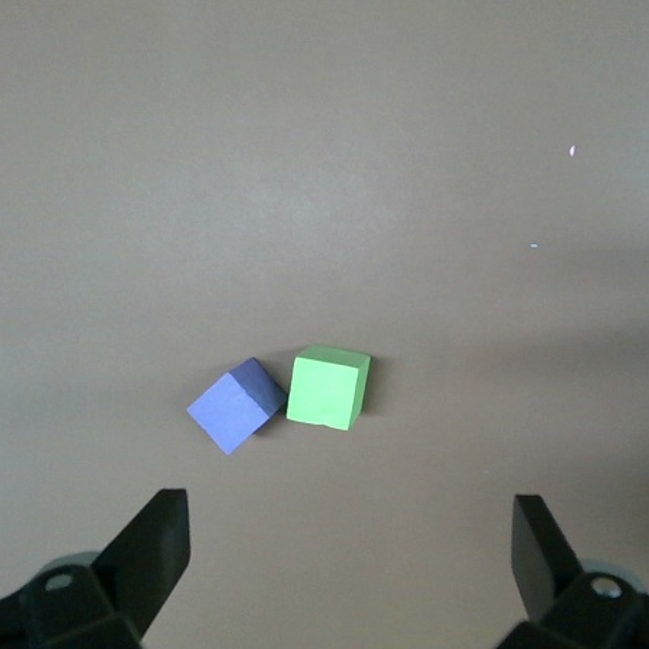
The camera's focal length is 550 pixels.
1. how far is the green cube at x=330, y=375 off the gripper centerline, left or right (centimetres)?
It comes to 4.1 centimetres left.
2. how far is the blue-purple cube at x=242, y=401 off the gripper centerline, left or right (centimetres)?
It comes to 12.5 centimetres left.
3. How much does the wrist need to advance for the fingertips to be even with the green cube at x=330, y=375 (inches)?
Estimated 13.2 inches.
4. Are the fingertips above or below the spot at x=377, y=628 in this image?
In the image, the fingertips are above the spot at x=377, y=628.
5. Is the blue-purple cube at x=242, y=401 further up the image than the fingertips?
Yes.
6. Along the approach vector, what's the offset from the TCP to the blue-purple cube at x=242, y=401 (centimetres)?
Estimated 34.8 centimetres.
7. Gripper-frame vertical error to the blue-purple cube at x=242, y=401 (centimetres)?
You'd move 5.0 centimetres down.
